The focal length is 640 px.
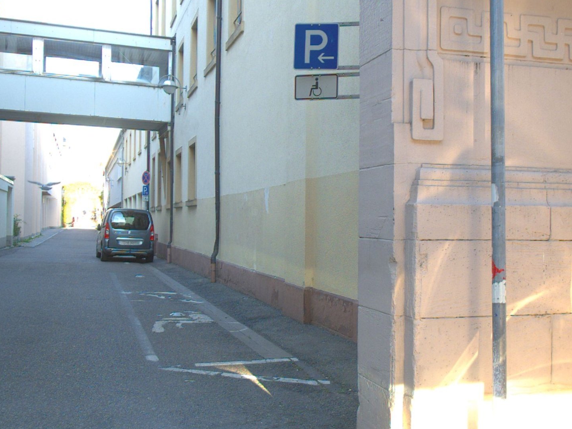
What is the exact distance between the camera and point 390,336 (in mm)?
3151

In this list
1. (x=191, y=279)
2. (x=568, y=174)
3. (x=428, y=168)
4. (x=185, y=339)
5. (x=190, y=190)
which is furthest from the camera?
(x=190, y=190)

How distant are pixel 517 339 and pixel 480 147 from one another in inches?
35.5

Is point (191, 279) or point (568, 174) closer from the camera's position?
point (568, 174)

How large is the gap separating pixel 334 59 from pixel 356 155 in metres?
1.20

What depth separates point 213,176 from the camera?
14.7 m

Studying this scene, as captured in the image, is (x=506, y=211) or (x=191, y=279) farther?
(x=191, y=279)

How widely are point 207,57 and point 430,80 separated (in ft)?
43.3

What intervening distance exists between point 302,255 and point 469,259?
5.22m

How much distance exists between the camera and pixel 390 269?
3.17 meters

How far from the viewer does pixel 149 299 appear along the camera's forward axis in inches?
426

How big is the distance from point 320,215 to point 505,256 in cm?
500

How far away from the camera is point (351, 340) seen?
266 inches

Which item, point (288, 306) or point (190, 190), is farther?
point (190, 190)

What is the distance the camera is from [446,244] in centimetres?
303

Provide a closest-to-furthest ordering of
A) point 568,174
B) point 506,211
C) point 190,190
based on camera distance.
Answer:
point 506,211, point 568,174, point 190,190

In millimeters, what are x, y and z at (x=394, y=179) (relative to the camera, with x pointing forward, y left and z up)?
(3131, -526, 161)

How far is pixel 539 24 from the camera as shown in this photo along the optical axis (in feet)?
10.9

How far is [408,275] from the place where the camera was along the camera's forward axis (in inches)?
121

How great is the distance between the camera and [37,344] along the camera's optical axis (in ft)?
22.0

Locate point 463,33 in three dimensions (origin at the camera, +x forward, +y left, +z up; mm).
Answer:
(3157, -869, 841)

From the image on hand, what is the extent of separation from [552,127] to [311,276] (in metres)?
4.97

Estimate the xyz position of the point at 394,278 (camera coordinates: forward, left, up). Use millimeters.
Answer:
(3148, -526, -297)
